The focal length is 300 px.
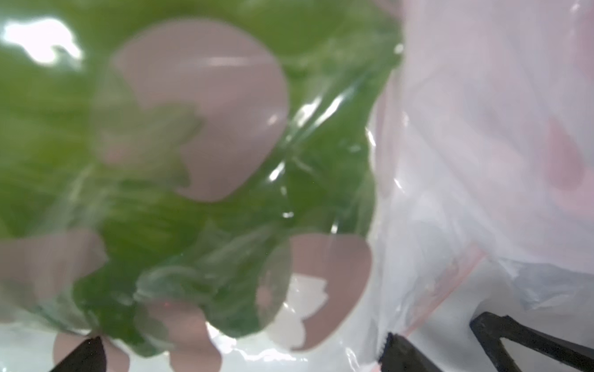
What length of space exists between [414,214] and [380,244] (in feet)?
0.081

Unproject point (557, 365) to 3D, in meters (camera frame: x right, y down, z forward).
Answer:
(0.179, 0.118, 0.245)

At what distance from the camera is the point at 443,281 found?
7.78 inches

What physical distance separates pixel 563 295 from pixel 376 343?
164mm

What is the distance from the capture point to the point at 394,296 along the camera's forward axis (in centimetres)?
18.3

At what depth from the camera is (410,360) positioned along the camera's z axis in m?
0.089

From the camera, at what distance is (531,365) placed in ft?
0.787

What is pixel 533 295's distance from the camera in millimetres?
242

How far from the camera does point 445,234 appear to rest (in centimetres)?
18.9

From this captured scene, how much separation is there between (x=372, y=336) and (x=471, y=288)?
0.076 m

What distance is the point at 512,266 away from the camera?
0.736ft

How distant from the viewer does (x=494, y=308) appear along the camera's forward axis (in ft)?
0.743

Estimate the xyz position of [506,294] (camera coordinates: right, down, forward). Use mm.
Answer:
(137, 68, 229)

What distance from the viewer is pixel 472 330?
22.1cm

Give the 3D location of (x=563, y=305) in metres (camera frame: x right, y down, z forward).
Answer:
(0.192, 0.083, 0.260)
